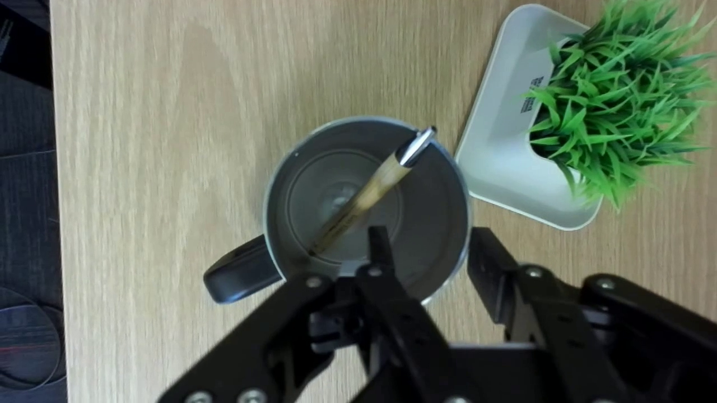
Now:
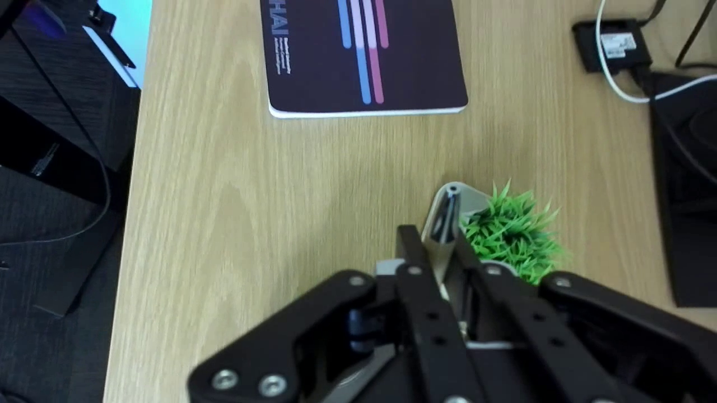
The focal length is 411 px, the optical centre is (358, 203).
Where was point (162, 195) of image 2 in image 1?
[97, 41]
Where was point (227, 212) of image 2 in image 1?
[196, 63]
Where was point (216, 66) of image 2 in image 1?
out of view
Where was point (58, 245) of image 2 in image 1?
hidden
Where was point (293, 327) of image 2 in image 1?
on the gripper
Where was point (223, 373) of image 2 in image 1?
on the gripper
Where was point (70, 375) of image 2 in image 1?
hidden
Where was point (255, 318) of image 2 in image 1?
[252, 211]
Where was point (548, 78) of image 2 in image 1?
out of view
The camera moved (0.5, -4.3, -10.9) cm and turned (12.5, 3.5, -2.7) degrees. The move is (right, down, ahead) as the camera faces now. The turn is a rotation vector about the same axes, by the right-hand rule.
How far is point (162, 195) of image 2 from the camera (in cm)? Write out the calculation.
Match in image 1: (97, 41)
Lens distortion: small
Without the rotation = (97, 41) rotated by (-12.5, -3.5, 2.7) degrees = (84, 121)
Disparity in x = 84 - 162 = -78 px
Pixels from centre = 84 - 358 = -274 px
Depth = (focal length × move right - pixels from centre × move ahead) / disparity = (411 × 0.5 - (-274) × (-10.9)) / (-78) = (205.5 - 2986.6) / (-78) = -2781.1 / (-78) = 35.7 cm
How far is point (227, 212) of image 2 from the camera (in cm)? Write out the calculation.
Match in image 1: (196, 63)
Lens distortion: small
Without the rotation = (196, 63) rotated by (-12.5, -3.5, 2.7) degrees = (180, 148)
Disparity in y = 148 - 212 = -64 px
Pixels from centre = 148 - 203 = -55 px
Depth = (focal length × move down - pixels from centre × move ahead) / disparity = (411 × (-4.3) - (-55) × (-10.9)) / (-64) = (-1767.3 - 599.5) / (-64) = -2366.8 / (-64) = 37.0 cm
